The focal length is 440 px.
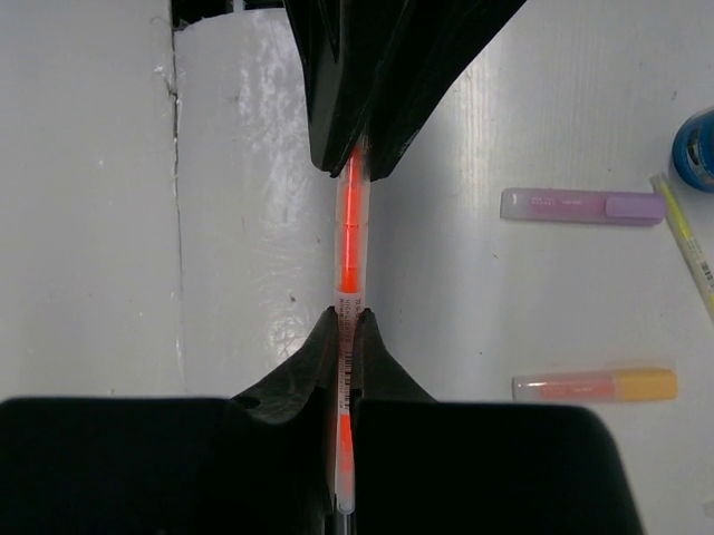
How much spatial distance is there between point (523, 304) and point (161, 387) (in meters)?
0.328

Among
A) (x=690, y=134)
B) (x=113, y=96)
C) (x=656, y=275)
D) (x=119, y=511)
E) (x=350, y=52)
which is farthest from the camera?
(x=113, y=96)

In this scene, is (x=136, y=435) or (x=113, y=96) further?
(x=113, y=96)

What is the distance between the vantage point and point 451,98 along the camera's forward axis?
1.130ft

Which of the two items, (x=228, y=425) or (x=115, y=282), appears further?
(x=115, y=282)

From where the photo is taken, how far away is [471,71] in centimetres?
34.1

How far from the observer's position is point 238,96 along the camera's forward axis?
0.361 meters

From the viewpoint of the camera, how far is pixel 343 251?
0.134 meters

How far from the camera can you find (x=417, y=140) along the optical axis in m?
0.350

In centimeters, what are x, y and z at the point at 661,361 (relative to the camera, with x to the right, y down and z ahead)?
(23.2, 7.7, 34.2)

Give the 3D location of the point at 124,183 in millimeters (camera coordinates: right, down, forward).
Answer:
(-214, -72, 384)

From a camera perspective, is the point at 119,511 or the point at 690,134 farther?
the point at 690,134

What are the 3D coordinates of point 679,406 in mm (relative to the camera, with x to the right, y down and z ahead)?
(248, 113, 343)

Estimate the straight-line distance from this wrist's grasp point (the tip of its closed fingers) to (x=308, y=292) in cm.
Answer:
22.2

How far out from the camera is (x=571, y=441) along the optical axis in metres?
0.032

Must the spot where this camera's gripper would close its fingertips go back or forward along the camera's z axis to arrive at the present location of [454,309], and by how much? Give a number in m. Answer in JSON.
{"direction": "forward", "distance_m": 0.209}

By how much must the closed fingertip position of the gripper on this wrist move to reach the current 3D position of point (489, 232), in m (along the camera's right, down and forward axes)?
(0.103, -0.045, 0.200)

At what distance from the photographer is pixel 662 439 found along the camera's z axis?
13.64 inches

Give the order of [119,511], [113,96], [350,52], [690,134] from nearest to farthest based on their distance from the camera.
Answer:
[119,511]
[350,52]
[690,134]
[113,96]

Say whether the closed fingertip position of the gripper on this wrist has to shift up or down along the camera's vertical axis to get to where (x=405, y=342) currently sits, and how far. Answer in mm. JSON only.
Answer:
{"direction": "down", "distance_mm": 46}

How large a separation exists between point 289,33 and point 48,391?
397 mm

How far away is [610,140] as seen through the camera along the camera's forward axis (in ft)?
1.092

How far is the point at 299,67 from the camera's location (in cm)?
35.3

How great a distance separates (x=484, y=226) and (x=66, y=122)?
37.6 cm

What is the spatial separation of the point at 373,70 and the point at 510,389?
32.3 cm

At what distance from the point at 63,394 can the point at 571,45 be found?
53.8cm

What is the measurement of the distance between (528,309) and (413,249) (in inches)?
4.09
